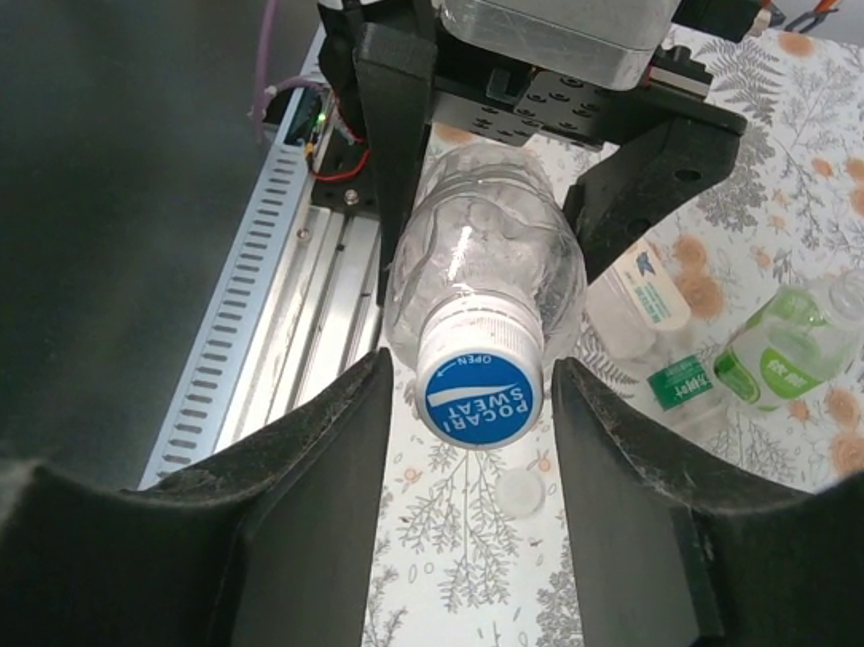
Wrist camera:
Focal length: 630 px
[request] The translucent green bottle seen at (794, 348) sits toward which compass direction, east or west, if this photo was taken with the camera level and looking south?
[reply] west
[request] If the small pale round cap seen at (518, 494) were spun around to face directly away from the translucent green bottle seen at (794, 348), which side of the picture would it be facing, left or right?
[reply] left
[request] Tearing strips off a print of this image starting at its bottom, which of the small pale round cap seen at (518, 494) or the blue cap seen at (479, 384) is torn away first?
[reply] the small pale round cap
